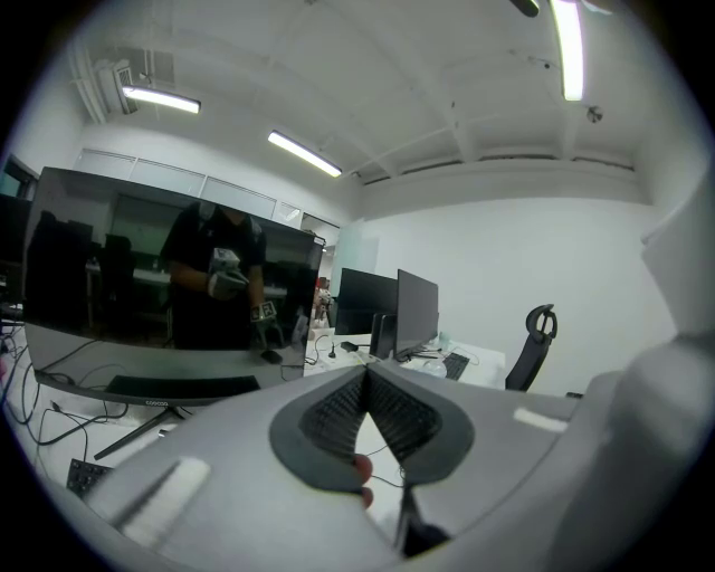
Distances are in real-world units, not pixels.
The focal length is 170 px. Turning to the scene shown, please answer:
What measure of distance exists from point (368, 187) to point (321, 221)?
4.575ft

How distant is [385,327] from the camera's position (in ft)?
2.627

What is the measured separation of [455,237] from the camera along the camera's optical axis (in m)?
2.064

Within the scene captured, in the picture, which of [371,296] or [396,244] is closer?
[371,296]

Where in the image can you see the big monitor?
[158, 292]

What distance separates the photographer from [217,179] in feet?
5.611

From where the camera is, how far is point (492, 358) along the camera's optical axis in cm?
95.4

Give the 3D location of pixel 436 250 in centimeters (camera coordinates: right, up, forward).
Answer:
(108.2, 47.9, 223.6)

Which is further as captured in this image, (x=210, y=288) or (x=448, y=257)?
(x=448, y=257)

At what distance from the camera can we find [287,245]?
1.001 feet

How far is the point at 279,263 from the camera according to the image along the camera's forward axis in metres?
0.299

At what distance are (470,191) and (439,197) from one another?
0.477 m

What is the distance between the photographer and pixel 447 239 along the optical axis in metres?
2.137

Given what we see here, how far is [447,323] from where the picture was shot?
2012 mm

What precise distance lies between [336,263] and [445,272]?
192.4 cm

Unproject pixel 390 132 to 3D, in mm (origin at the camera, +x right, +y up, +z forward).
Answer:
(474, 2347, 2047)

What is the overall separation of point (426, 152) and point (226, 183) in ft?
10.382

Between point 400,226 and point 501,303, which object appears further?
point 400,226
